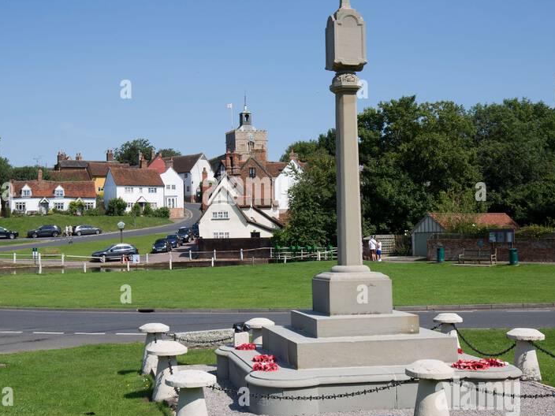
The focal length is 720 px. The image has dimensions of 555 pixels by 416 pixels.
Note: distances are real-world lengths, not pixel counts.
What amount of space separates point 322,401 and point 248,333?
167 inches

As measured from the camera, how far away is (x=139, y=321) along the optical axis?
75.0 feet

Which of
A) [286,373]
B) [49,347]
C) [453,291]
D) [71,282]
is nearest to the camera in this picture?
[286,373]

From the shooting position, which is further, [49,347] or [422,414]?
[49,347]

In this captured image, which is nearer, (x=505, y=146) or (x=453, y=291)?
(x=453, y=291)

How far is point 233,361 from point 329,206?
48308mm

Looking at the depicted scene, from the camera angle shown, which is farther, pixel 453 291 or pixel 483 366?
pixel 453 291

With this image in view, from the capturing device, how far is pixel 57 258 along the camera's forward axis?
5661 centimetres

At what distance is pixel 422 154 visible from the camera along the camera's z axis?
2606 inches

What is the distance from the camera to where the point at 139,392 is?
38.4ft

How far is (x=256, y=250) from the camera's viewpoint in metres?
56.8

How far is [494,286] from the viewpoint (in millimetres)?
33075

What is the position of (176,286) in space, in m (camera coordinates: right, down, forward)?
(-5.06, 3.92, 35.74)

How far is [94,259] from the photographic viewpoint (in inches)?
2177

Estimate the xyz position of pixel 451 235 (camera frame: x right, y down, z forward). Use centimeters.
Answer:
(1285, 210, 5419)

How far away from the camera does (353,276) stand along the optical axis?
12.0 meters

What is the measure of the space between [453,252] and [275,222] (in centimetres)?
2111

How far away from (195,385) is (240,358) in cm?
397

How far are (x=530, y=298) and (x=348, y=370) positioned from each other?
18.5 metres

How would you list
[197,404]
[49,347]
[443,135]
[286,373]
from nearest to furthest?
[197,404] → [286,373] → [49,347] → [443,135]

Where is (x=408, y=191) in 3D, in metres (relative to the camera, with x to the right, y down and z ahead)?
(11.48, -1.39, 64.09)

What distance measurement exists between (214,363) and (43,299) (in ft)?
58.4

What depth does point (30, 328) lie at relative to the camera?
2122 cm
